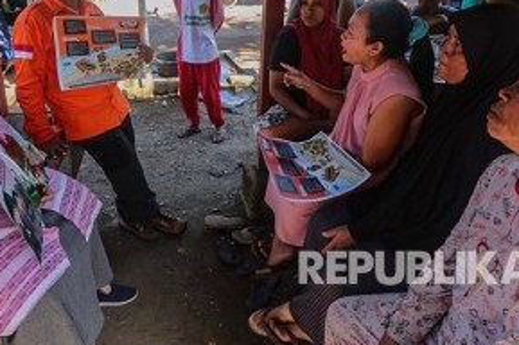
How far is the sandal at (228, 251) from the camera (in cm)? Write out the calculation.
Edges: (229, 237), (229, 267)
True size ≈ 19.7 cm
Size in the image = 267 − 237 = 30 px
Focal length ≈ 460 px
Depth = focal length × true size ÷ size in the image = 460 × 19.7 ÷ 30 = 302.1 cm
